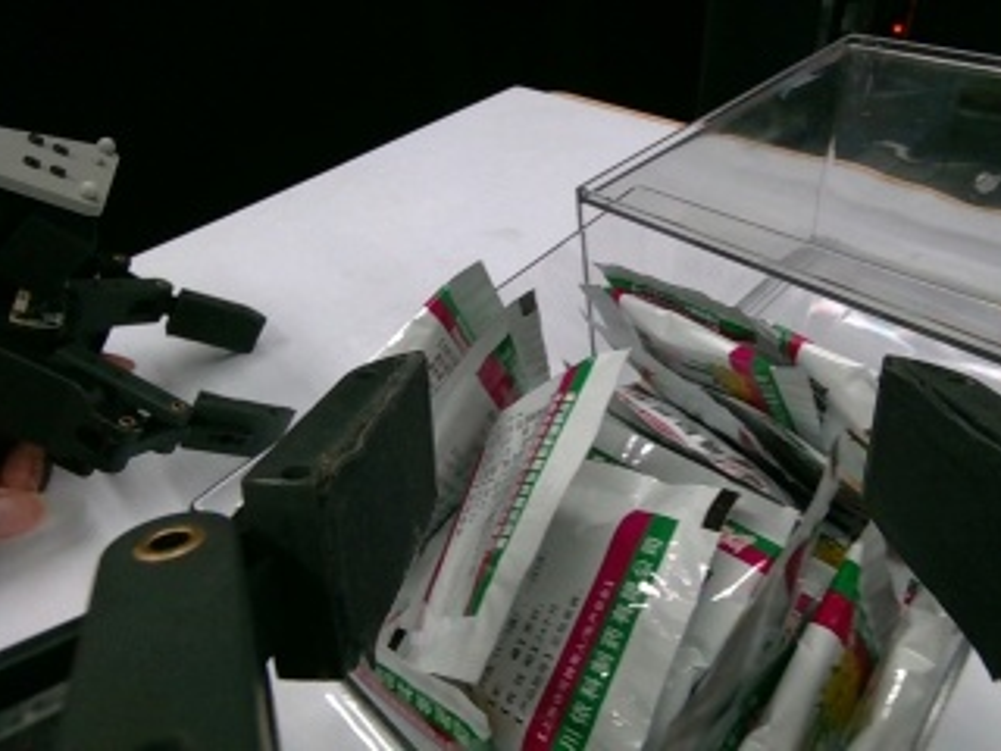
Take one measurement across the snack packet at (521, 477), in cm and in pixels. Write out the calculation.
Physical size ≈ 6.6 cm
Edge pixels: (427, 672), (574, 368)
Apparent size = √((574 − 427)² + (672 − 368)²) = 338 px
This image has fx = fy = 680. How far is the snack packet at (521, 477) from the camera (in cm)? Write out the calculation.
Distance = focal length × physical size ÷ apparent size = 680 × 6.6 ÷ 338 = 13.3 cm
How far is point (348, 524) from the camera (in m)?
0.070
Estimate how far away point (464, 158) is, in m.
0.502
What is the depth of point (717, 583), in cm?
14.5
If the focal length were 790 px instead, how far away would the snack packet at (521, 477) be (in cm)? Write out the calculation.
Distance = focal length × physical size ÷ apparent size = 790 × 6.6 ÷ 338 = 15.4 cm
